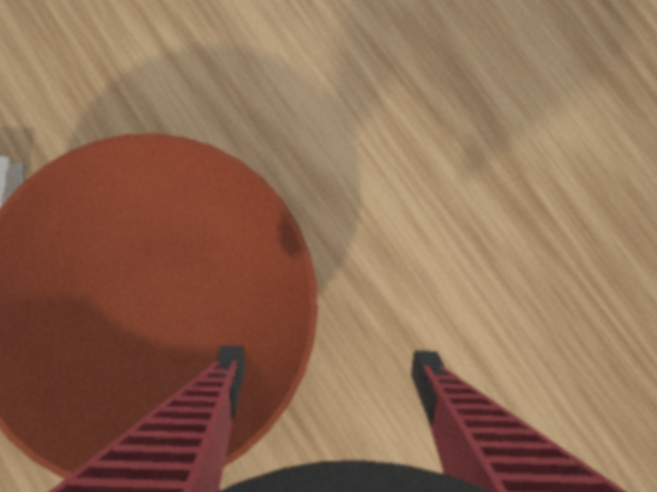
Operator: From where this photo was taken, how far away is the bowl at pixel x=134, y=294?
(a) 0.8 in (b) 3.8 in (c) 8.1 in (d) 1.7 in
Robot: (c) 8.1 in
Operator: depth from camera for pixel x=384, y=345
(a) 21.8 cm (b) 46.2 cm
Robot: (a) 21.8 cm
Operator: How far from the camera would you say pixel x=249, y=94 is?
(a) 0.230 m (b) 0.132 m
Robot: (a) 0.230 m
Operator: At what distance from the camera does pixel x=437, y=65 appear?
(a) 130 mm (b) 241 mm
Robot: (b) 241 mm
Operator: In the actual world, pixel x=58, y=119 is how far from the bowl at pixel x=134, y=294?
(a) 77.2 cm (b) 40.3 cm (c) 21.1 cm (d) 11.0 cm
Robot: (d) 11.0 cm
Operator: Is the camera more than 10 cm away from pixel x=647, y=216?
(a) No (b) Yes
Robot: (b) Yes
